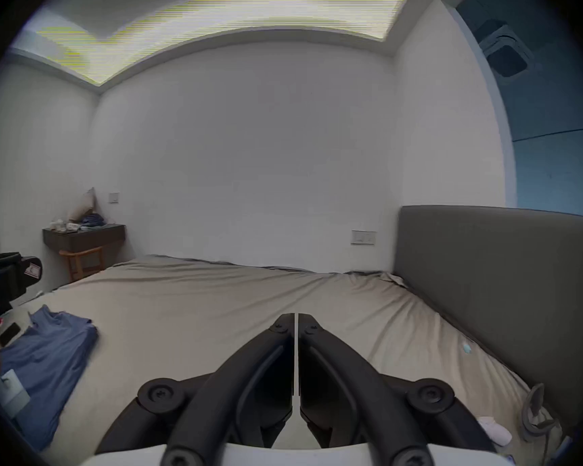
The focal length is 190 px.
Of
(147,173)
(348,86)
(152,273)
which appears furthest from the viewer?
(147,173)

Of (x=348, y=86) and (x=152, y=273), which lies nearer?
(x=152, y=273)

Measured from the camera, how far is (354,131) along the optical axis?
1.17 meters

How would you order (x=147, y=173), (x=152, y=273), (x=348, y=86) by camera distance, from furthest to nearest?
(x=147, y=173)
(x=348, y=86)
(x=152, y=273)

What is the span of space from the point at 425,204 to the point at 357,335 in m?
0.89

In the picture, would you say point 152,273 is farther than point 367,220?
No

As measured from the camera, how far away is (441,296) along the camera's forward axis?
689 millimetres

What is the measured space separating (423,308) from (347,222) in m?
0.73

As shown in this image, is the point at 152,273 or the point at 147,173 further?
the point at 147,173

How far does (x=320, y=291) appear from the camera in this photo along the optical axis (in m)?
0.96

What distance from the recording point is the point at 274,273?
1.22 m

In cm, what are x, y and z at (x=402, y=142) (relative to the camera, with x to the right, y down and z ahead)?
(80.3, -67.1, 115.8)

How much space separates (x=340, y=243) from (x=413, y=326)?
0.75 metres

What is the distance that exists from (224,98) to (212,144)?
0.38 meters

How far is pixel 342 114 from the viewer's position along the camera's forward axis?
1160mm

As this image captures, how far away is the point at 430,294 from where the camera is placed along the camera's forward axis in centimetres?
77.6

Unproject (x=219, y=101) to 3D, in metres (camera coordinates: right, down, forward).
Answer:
(-0.548, -0.989, 1.168)

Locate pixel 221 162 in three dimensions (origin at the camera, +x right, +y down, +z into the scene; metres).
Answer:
(-0.491, -0.491, 1.233)

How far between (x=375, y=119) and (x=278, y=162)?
0.78 metres

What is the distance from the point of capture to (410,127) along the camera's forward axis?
43.01 inches

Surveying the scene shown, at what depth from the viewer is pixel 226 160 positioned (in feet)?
4.04

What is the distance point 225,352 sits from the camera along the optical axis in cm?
47.8

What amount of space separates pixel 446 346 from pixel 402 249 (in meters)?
0.77
